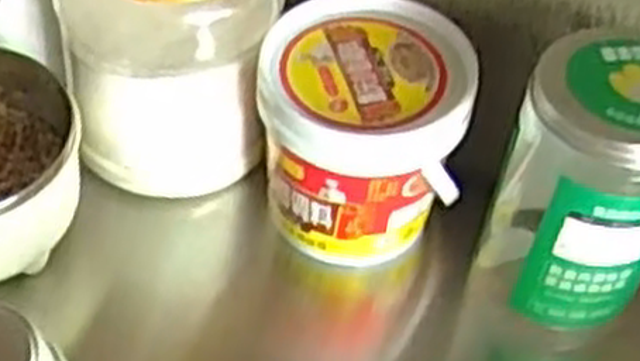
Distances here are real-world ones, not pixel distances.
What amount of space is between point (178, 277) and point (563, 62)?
0.34 m

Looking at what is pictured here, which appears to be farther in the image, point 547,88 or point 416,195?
point 416,195

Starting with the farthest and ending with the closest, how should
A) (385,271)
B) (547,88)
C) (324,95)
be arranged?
(385,271)
(324,95)
(547,88)

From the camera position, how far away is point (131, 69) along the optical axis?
2.208 feet

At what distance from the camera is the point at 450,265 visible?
757mm

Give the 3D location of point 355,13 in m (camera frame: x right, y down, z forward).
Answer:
(0.022, -0.106, 0.701)

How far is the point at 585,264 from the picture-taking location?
0.63m

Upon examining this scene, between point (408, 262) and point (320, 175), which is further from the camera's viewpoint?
point (408, 262)

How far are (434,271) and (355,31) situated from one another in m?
0.18

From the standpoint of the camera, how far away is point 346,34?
691 millimetres

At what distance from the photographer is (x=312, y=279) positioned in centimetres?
73.1

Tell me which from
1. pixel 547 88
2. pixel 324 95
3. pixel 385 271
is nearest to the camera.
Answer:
pixel 547 88

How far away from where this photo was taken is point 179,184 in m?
0.74

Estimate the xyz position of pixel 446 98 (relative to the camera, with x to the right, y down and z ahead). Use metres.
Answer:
(0.074, -0.048, 0.652)

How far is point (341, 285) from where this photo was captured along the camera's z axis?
0.74 m

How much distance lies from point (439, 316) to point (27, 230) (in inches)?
11.42

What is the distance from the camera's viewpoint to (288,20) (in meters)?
0.69

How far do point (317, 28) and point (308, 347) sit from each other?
0.23 metres

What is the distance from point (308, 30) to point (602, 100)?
194 millimetres

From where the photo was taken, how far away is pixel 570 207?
60.0 cm

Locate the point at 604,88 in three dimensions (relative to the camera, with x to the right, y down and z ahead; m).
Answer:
(0.149, -0.048, 0.590)
